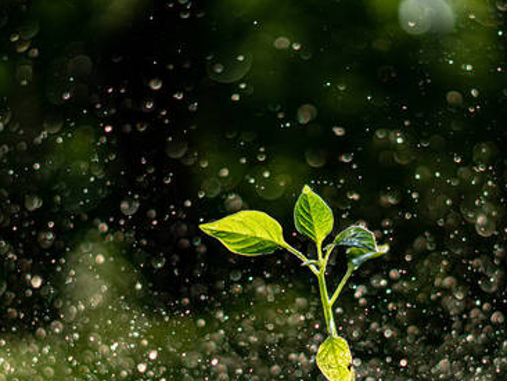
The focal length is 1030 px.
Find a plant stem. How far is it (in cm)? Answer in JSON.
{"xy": [324, 294], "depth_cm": 51.0}
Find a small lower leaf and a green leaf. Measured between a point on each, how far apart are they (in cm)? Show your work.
Small lower leaf: pixel (335, 363), depth ≈ 48.4 cm
Green leaf: pixel (247, 233), depth ≈ 50.2 cm
Gap across the image ≈ 7.5 cm
Depth gap = 50.2 - 48.4 = 1.8 cm
Total distance = sqrt(gap across the image^2 + depth gap^2) = sqrt(7.5^2 + 1.8^2) = 7.7 cm
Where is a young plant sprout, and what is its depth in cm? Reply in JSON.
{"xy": [313, 227], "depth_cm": 51.5}
